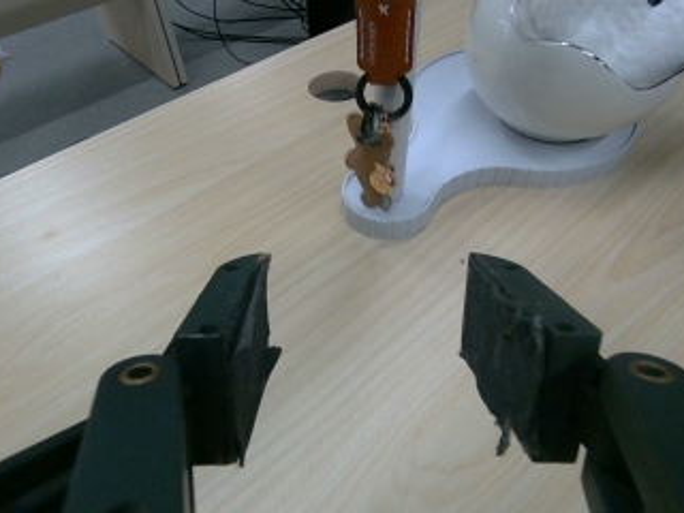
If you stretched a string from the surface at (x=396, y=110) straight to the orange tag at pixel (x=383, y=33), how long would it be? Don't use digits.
Forty-two millimetres.
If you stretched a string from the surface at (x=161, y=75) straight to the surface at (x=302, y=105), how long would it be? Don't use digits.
One thousand four hundred fifty-three millimetres.
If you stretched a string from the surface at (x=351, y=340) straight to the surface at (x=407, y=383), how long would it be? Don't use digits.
Thirty-six millimetres.
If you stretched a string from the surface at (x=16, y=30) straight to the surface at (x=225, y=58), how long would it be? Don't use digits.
Six hundred fifty-two millimetres.
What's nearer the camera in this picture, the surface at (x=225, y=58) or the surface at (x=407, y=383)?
The surface at (x=407, y=383).
